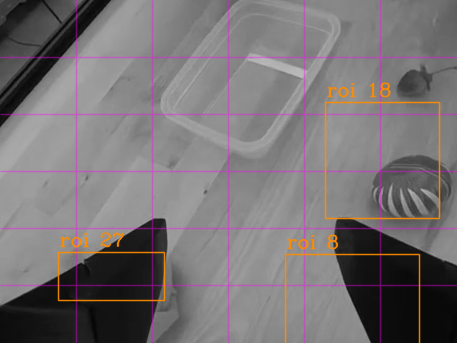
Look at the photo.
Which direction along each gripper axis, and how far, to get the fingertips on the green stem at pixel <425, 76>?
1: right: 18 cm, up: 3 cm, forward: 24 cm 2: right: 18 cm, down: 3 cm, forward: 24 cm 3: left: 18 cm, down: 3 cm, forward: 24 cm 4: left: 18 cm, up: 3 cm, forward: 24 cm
1: right: 18 cm, up: 3 cm, forward: 24 cm
